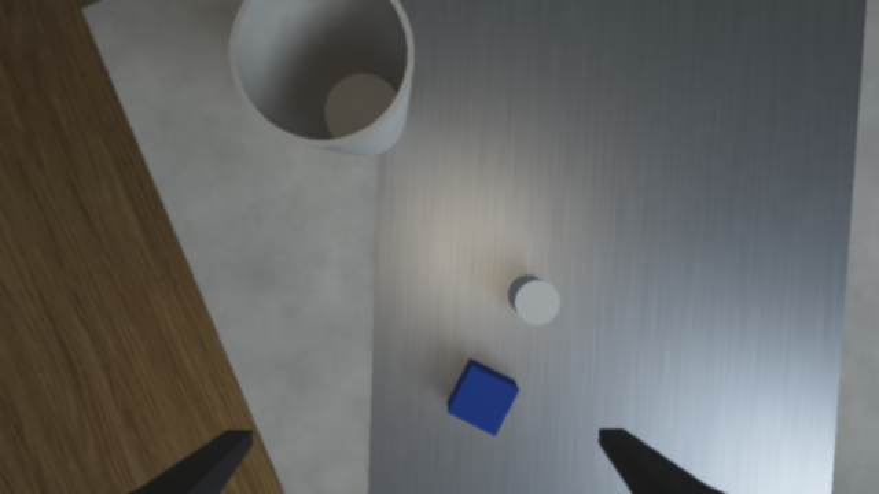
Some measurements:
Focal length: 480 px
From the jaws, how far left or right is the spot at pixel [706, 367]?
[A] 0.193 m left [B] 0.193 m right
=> B
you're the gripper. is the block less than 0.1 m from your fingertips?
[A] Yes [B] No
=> B
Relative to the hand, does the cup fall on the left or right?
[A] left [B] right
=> A
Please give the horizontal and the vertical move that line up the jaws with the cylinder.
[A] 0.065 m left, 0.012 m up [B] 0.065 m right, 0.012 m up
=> B
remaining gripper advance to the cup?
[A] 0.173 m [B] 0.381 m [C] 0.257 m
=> A
